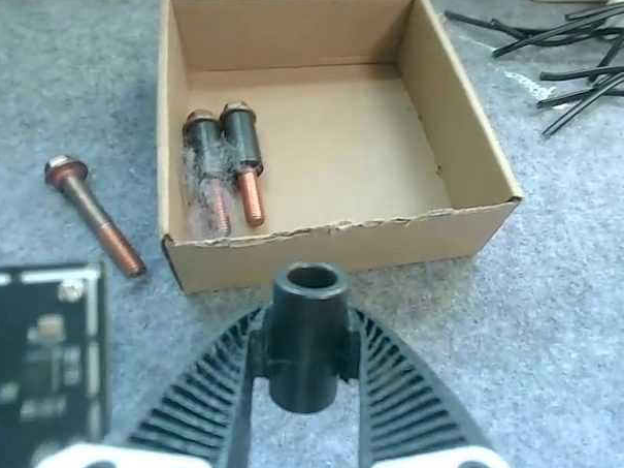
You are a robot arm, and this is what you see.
Query: Give the depth of the black sleeve at (310, 292) relative to the camera. In centimeters, please.
Result: About 11.0 cm.
Query: What's the camera's distance to pixel (148, 75), in centimeters?
Result: About 29.4 cm.
Query: the depth at pixel (148, 404), in centimeters?
Result: About 8.7 cm.
Query: Judge whether pixel (434, 135) lies more than 10 cm away from the camera. (Y/N)
Result: Y.
Query: For this image, determine the depth of pixel (233, 119). In centimeters, please.
Result: About 25.3 cm.
Query: How far does pixel (362, 268) lie from the point of view of this shot, in centimeters?
Result: About 23.1 cm.
Query: Please tell me the depth of pixel (549, 163) as seen from the camera. In centimeters, please.
Result: About 28.2 cm.
Query: Give the depth of pixel (250, 111) relative to the camera. In centimeters, please.
Result: About 25.8 cm.
